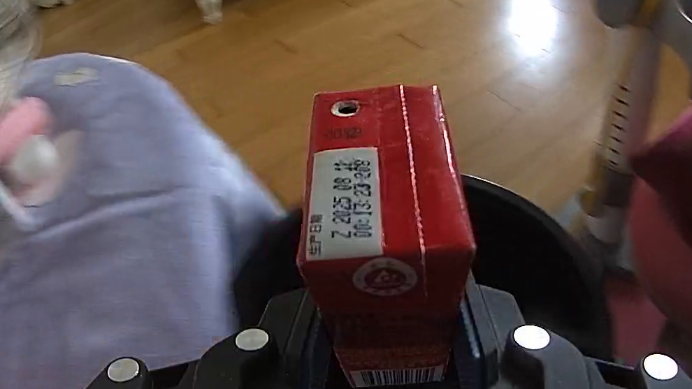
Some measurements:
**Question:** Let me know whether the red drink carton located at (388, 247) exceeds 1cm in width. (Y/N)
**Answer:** Y

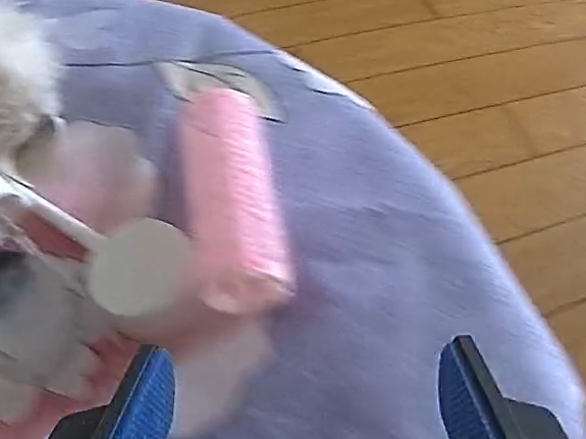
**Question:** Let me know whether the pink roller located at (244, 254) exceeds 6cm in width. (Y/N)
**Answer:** N

